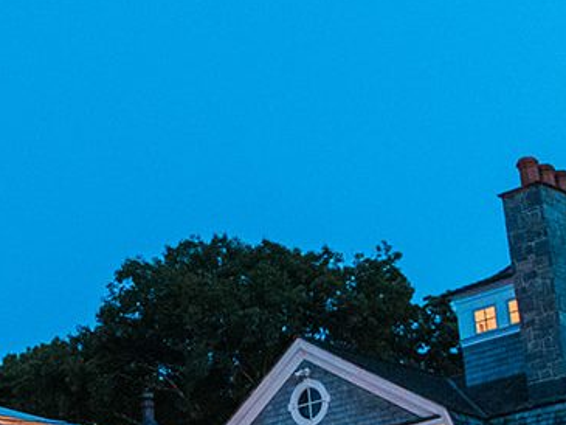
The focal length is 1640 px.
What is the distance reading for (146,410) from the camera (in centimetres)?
2843

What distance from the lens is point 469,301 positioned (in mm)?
24416

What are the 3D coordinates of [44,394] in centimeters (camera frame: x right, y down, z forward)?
(-504, 389, 3478)

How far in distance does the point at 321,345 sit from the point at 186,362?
12350 millimetres

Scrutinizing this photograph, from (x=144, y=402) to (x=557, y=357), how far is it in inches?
418

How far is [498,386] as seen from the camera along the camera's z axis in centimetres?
2221

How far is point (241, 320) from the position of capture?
33.3 meters

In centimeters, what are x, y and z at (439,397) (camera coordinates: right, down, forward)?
(184, 226, 2078)

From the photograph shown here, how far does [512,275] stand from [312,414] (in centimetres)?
336

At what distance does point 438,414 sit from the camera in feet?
64.6

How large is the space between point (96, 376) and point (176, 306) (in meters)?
2.24

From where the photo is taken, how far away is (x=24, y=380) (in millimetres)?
34910

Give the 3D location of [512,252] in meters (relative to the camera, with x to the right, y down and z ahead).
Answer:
(2.75, 0.49, 21.30)

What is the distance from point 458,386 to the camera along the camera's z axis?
76.7 ft

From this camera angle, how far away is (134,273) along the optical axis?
115 feet

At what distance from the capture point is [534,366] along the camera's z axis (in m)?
20.8
